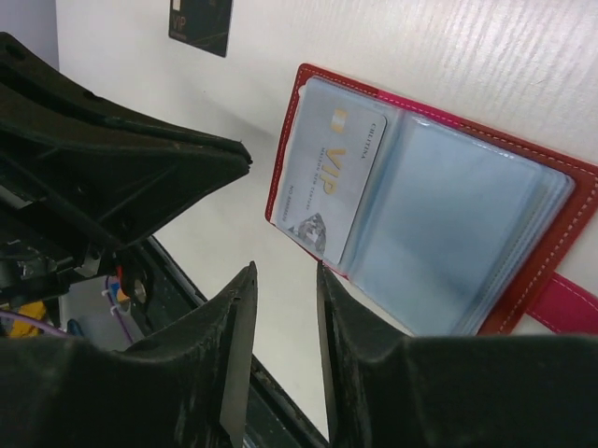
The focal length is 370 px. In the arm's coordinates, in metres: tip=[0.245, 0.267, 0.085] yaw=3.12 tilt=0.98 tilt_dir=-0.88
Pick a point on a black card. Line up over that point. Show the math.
Black card: at (198, 22)
Spot straight below the gripper: (371, 246)
Offset right in the image ≈ -0.157 m
Offset up in the image ≈ 0.147 m
Image right, in the arm's axes = (cos(yaw), sin(yaw)) = (cos(3.12), sin(3.12)) = (-1.000, 0.022)
Image up, in the arm's axes = (-sin(yaw), cos(yaw)) = (-0.022, -1.000)
Move = offset right × image right + offset up × image up = -0.157 × (-1.000, 0.022) + 0.147 × (-0.022, -1.000) = (0.154, -0.150) m
New position = tip + move = (0.245, 0.267) + (0.154, -0.150) = (0.399, 0.117) m
Distance to move = √(0.154² + (-0.150)²) = 0.215 m
Lined up already (within 0.02 m)? 0.215 ≥ 0.02, so no
